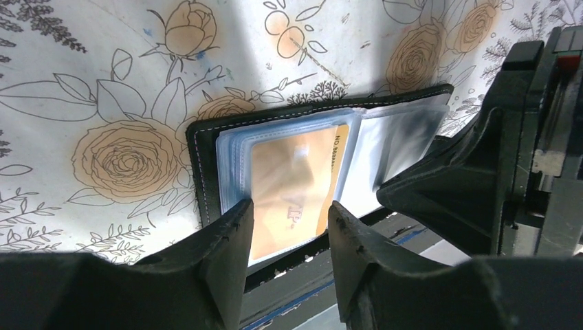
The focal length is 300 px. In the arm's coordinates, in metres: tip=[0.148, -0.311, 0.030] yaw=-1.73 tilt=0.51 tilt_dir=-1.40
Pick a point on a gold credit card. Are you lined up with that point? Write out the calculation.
Gold credit card: at (296, 161)
Where the gripper would land: (277, 189)
Error right in the image ≈ 0.011 m
Error up in the image ≈ 0.016 m
Image right, in the arm's axes = (cos(yaw), sin(yaw)) = (cos(-1.73), sin(-1.73)) = (-0.159, -0.987)
Image up, in the arm's axes = (-sin(yaw), cos(yaw)) = (0.987, -0.159)
Move = error right · image right + error up · image up = 0.011 · (-0.159, -0.987) + 0.016 · (0.987, -0.159) = (0.014, -0.013) m
Goal = tip + move = (0.148, -0.311) + (0.014, -0.013) = (0.162, -0.324) m
Distance to move = √(0.014² + (-0.013)²) = 0.019 m
Lined up (within 0.02 m)? 0.019 < 0.02, so yes
